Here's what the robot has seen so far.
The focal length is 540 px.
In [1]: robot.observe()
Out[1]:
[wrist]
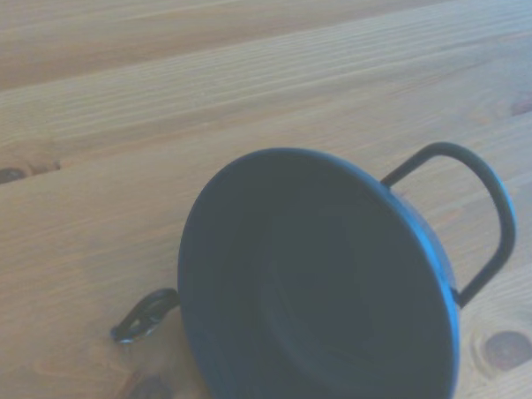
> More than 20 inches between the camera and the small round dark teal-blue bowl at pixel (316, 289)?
no
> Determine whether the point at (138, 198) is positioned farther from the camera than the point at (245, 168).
yes
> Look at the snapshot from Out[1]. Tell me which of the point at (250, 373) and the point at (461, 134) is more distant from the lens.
The point at (461, 134) is farther.
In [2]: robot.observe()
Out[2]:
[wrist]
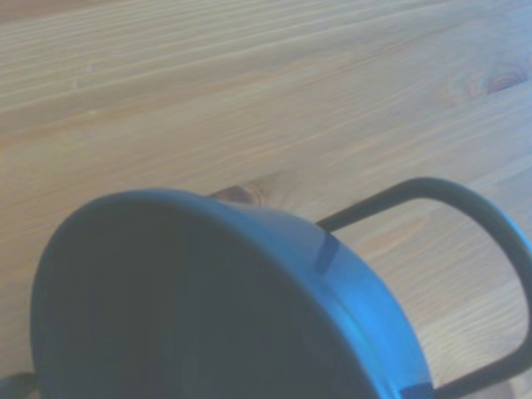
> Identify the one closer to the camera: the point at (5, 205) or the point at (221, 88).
The point at (5, 205) is the nearer one.
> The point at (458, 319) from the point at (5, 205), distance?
Estimated: 8.0 inches.
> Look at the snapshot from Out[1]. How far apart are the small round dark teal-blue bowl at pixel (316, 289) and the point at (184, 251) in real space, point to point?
I get 2.6 inches.
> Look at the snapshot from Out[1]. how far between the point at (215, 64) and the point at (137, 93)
Just about 2.2 inches.
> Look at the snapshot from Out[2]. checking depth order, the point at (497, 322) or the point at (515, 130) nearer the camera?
The point at (497, 322) is nearer the lens.
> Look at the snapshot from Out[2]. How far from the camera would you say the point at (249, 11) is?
11.3 inches.
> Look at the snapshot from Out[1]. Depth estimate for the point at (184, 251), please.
Maybe 10.1 inches.
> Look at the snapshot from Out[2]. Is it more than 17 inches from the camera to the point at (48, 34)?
no
